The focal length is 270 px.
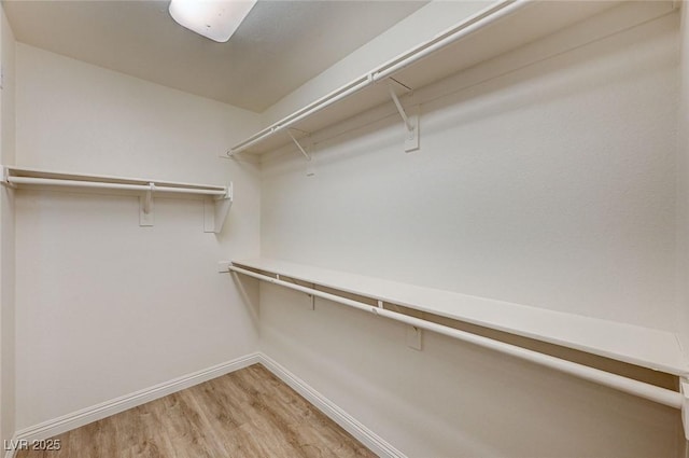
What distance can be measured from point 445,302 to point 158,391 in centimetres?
222

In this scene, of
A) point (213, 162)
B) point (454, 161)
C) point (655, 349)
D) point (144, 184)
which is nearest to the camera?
point (655, 349)

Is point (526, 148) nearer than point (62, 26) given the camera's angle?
Yes

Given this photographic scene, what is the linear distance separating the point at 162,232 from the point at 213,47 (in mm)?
1329

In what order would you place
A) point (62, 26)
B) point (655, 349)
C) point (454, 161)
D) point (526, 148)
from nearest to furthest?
point (655, 349)
point (526, 148)
point (454, 161)
point (62, 26)

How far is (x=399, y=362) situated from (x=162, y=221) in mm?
1940

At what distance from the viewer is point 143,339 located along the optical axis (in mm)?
2008

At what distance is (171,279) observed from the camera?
212 cm

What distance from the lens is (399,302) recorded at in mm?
1096

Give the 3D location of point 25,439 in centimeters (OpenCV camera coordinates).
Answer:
(-183, 121, 158)

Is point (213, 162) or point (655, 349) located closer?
point (655, 349)

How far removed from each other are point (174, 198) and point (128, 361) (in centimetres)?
121

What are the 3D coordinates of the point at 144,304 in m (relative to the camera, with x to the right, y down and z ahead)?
(-1.46, 0.55, 2.01)

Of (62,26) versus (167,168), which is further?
(167,168)

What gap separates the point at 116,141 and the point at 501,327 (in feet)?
8.11

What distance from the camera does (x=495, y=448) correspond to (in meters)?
1.09

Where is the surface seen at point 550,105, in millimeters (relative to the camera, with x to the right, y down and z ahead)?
(730, -438, 970)

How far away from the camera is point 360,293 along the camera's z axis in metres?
1.24

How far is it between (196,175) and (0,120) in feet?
3.38

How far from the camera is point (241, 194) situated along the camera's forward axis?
250 cm

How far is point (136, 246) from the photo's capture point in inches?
77.4

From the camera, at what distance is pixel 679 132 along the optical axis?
2.44 ft

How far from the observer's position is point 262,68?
1854 mm
